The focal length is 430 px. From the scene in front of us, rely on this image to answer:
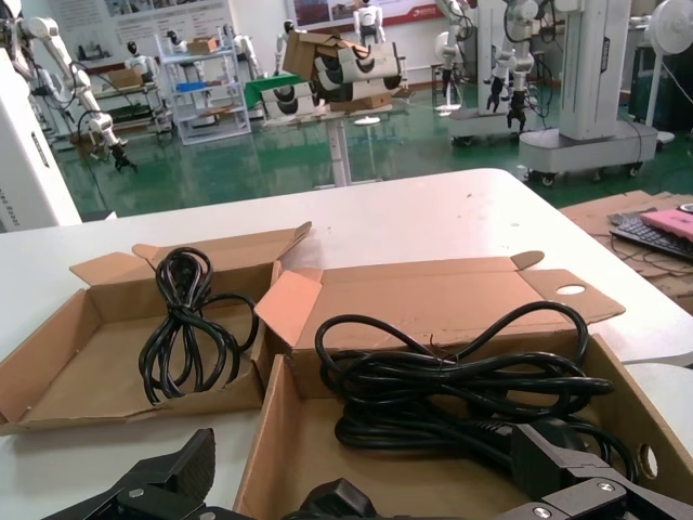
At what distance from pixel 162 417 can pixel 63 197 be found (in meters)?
2.135

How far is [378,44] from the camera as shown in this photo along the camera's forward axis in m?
1.726

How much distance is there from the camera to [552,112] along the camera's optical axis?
3436 mm

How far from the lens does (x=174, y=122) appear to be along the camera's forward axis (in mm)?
5196

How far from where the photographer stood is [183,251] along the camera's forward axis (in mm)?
483

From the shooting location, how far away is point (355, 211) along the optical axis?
0.743 m

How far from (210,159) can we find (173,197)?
3.542 ft

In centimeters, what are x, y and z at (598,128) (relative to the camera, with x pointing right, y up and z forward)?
(132.9, 71.4, 223.7)

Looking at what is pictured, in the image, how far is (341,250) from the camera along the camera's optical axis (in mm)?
617

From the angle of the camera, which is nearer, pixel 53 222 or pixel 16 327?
pixel 16 327

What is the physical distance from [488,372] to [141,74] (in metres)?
5.806

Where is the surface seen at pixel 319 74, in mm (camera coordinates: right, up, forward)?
(-118, 774, 1739)

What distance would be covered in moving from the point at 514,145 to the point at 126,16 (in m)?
4.785

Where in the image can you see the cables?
(454, 390)

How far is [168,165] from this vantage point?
4306mm

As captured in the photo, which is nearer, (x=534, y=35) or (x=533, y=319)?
(x=533, y=319)

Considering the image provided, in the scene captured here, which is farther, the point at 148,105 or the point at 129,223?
the point at 148,105

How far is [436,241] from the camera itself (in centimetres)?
60.0

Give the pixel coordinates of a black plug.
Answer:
(337, 505)
